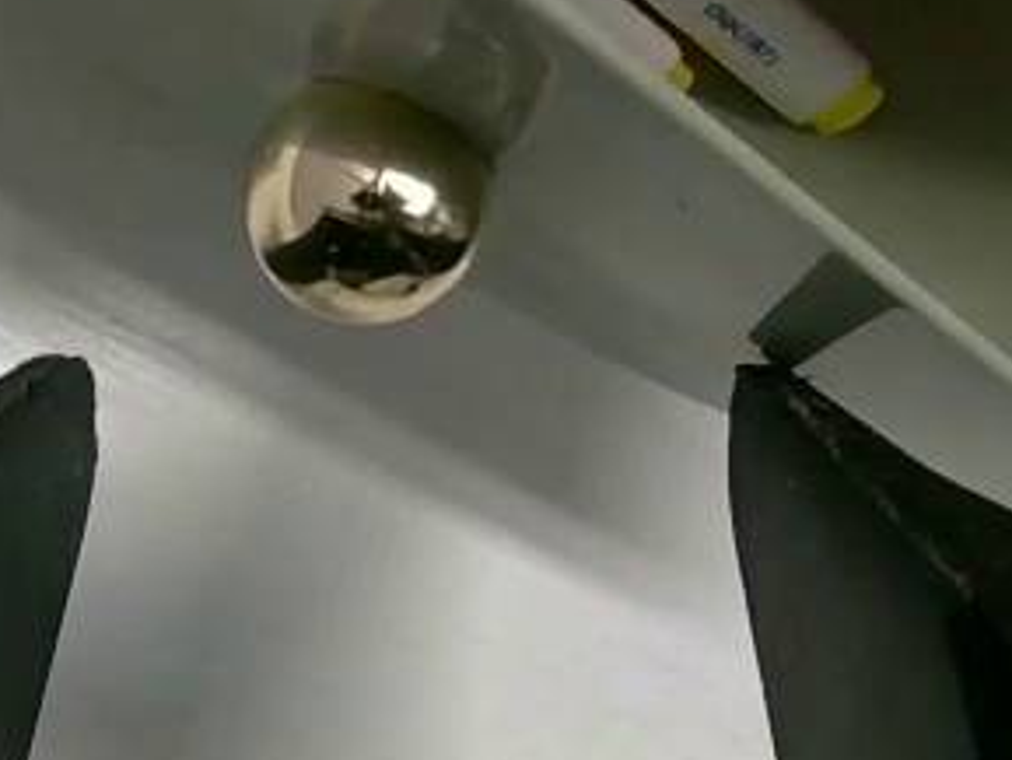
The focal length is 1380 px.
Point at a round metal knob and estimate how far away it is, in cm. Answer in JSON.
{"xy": [365, 190], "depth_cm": 11.9}
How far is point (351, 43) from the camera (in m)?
0.120
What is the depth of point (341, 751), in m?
0.190
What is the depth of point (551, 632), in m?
0.210
